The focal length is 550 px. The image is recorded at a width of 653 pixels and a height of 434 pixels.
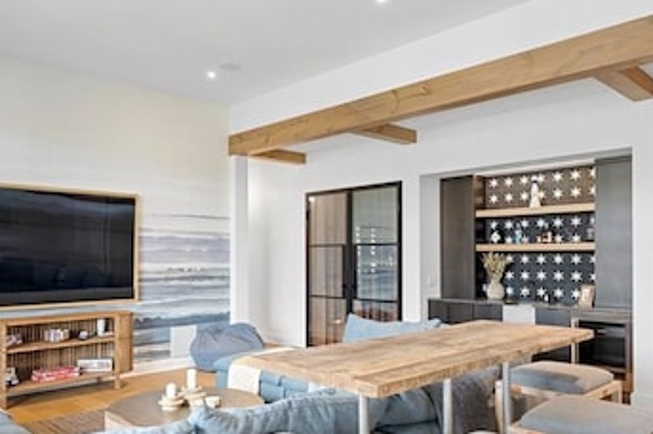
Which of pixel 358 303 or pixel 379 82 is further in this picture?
pixel 358 303

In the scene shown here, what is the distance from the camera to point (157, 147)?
5.71 meters

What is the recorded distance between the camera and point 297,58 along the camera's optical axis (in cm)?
469

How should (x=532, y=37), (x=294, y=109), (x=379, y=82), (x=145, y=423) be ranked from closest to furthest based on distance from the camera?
(x=145, y=423) → (x=532, y=37) → (x=379, y=82) → (x=294, y=109)

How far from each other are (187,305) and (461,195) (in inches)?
132

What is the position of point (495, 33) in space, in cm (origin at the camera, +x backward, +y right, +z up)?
(-379, 113, 122)

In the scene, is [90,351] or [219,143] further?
[219,143]

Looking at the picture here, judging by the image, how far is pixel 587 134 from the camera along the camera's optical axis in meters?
4.99

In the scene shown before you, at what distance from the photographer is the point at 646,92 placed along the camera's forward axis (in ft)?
14.5

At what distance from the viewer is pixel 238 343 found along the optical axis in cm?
555

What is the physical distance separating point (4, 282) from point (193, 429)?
12.5 feet

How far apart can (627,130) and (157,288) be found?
4619 millimetres

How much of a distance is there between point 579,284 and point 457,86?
9.51 ft

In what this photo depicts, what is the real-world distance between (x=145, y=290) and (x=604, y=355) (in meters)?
4.44

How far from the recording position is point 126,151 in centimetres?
549

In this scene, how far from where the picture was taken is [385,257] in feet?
22.1

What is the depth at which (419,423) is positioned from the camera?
2.30 meters

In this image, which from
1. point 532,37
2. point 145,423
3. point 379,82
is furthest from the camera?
point 379,82

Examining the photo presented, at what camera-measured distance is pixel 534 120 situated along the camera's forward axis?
5.37 metres

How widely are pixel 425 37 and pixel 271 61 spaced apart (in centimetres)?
134

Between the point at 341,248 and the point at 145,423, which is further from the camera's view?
the point at 341,248

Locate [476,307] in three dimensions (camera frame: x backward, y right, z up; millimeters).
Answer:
(-5796, 1576, -963)

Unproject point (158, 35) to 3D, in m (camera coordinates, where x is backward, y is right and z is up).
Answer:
(-4.24, -1.29, 1.38)
